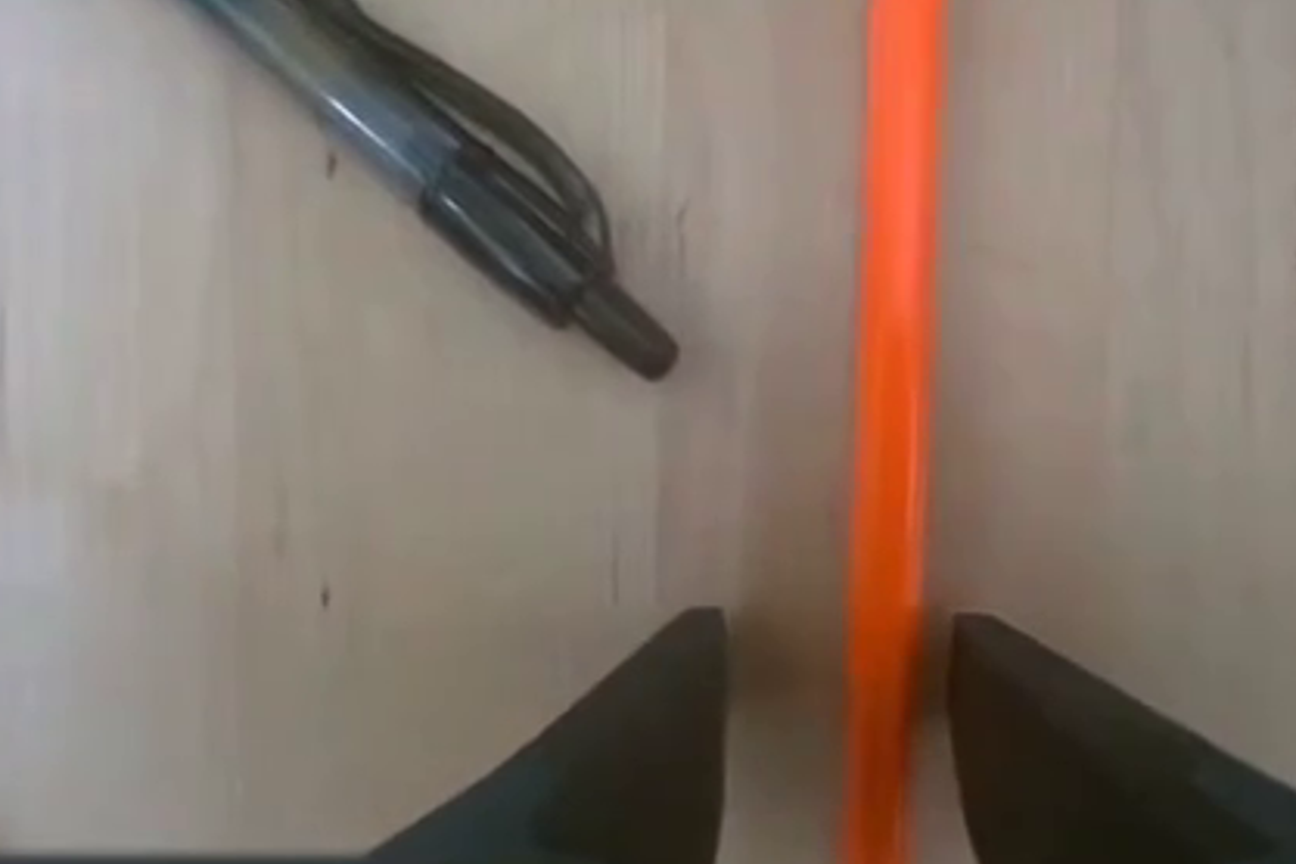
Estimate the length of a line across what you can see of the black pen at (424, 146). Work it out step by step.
Physical size: about 1.1 cm
Edge pixels: (392, 183), (479, 85)
Size in the image = sqrt((479 - 392)^2 + (183 - 85)^2) = 131 px
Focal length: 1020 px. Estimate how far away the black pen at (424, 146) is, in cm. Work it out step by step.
Distance = focal length * physical size / size in the image = 1020 * 1.1 / 131 = 8.6 cm
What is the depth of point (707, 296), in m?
0.084
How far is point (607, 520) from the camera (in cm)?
8.7
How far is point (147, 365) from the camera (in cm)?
8.8
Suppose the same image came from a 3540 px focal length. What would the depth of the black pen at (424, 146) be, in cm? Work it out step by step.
Distance = focal length * physical size / size in the image = 3540 * 1.1 / 131 = 29.7 cm
